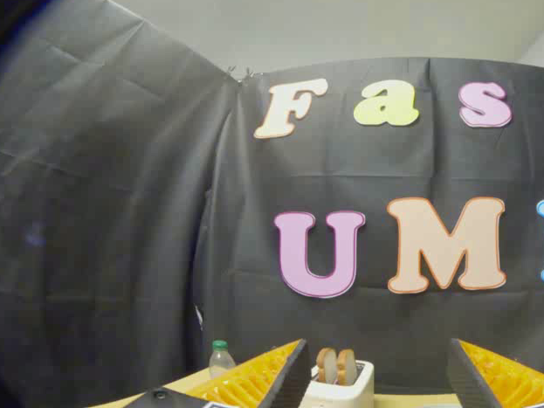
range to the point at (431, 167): 81.6cm
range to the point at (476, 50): 120.4cm
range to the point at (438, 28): 131.0cm
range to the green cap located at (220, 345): 53.2cm
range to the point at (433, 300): 67.6cm
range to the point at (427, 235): 74.4cm
